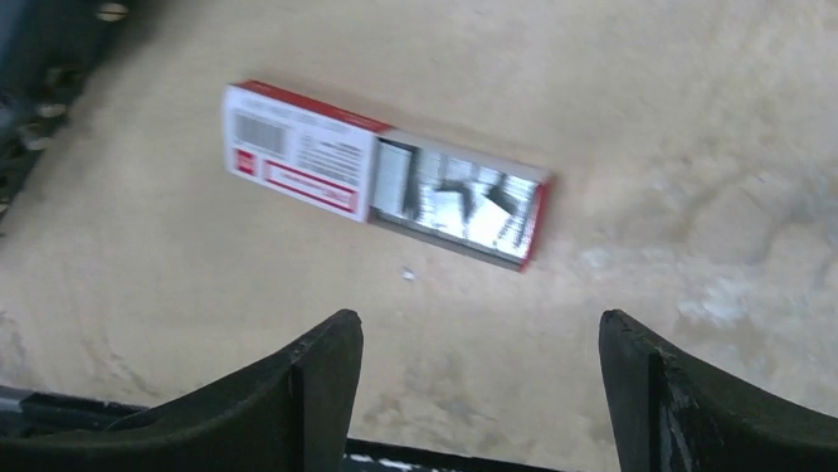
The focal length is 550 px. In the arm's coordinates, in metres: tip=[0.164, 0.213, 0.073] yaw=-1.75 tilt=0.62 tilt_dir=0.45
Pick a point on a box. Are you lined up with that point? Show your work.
Box: at (454, 196)
Going straight down, the gripper lands at: (551, 241)
Offset right in the picture ≈ -0.033 m
Offset up in the picture ≈ 0.017 m
Picture right, in the arm's axes = (cos(yaw), sin(yaw)) = (cos(-1.75), sin(-1.75)) = (-0.178, -0.984)
Picture up, in the arm's axes = (-sin(yaw), cos(yaw)) = (0.984, -0.178)
Move = offset right × picture right + offset up × picture up = -0.033 × (-0.178, -0.984) + 0.017 × (0.984, -0.178) = (0.023, 0.029) m
New position = tip + move = (0.164, 0.213) + (0.023, 0.029) = (0.187, 0.242) m
Distance to move = √(0.023² + 0.029²) = 0.037 m
Lined up (within 0.02 m)? 0.037 ≥ 0.02, so no
